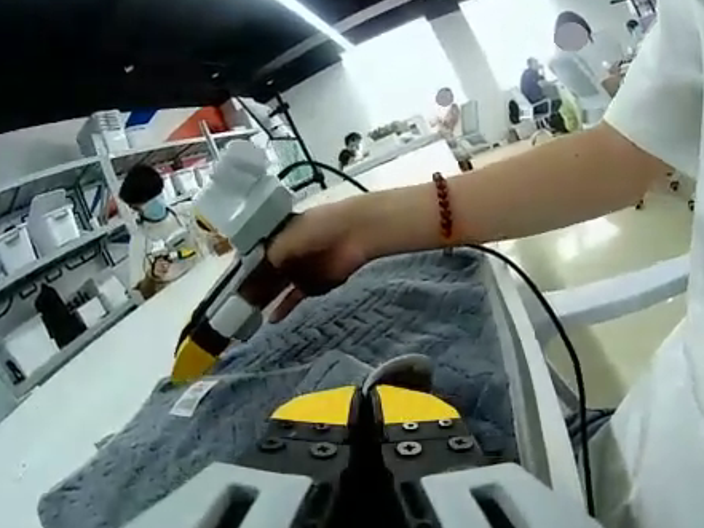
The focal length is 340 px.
What distance is the label at x=192, y=397 from the camera at? In inches, please.
10 inches
The spot at x=254, y=436 closer than 4 inches to the lens? Yes or no?
no
Find the distance between the grey towel at x=372, y=326 and the camera. In inches, please.
10 inches
distance from camera to the spot at x=245, y=0? In inches, please.
101 inches
how far is the grey towel at x=372, y=326 from the label at x=192, y=397 in real life
In inches, please.
7 inches
What is the depth value of the spot at x=209, y=460? In inches, please.
7 inches
